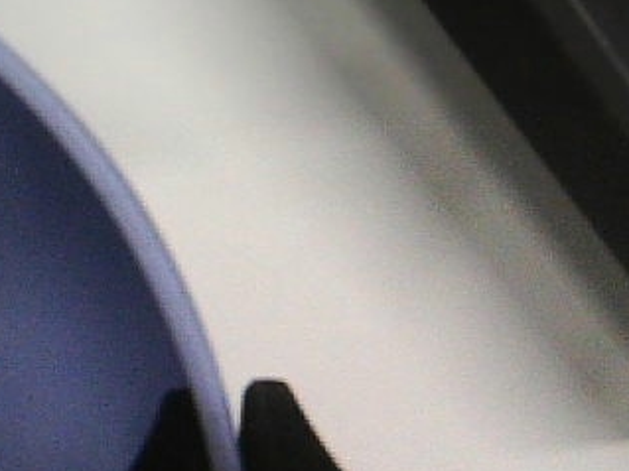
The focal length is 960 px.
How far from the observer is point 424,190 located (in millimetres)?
311

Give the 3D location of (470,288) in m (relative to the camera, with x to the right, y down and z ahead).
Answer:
(0.051, 0.017, 0.326)

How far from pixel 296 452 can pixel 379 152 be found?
216mm

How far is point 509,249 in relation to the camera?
0.318 metres

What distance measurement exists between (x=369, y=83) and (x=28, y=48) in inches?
4.26

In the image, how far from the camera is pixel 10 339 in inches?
5.58

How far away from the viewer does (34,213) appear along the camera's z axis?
14.1 centimetres

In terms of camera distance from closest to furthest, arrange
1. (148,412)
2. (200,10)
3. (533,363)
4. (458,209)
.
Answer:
1. (148,412)
2. (200,10)
3. (458,209)
4. (533,363)

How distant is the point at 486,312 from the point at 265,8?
125 mm

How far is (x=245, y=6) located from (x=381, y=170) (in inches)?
2.65

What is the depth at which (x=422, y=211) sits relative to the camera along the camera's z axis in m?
0.314

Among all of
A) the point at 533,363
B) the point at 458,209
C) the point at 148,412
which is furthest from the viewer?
the point at 533,363

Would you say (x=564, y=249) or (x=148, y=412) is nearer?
(x=148, y=412)

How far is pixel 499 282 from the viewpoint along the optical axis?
324 millimetres

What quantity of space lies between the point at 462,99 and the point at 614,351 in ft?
0.337

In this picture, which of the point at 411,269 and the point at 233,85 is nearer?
the point at 233,85

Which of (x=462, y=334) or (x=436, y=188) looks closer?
(x=436, y=188)

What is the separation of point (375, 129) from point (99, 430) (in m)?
0.179

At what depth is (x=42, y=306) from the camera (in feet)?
0.465

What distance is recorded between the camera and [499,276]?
32.3 cm

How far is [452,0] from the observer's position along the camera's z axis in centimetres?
22.1

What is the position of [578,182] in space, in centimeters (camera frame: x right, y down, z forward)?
(6.3, -1.3, 24.0)

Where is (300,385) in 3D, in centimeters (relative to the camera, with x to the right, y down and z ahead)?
(-0.5, 5.4, 35.2)
